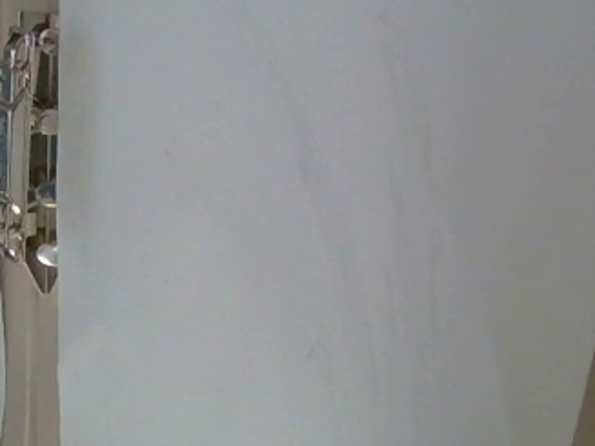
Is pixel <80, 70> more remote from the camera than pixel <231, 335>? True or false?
True

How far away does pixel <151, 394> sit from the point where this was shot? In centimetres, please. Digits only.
22.8

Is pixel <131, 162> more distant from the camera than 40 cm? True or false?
False

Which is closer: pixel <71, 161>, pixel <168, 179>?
pixel <168, 179>

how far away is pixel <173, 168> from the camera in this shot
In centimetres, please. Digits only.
20.2

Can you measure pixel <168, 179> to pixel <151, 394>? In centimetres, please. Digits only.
7.1

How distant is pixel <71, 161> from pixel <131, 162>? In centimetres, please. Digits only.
3.7

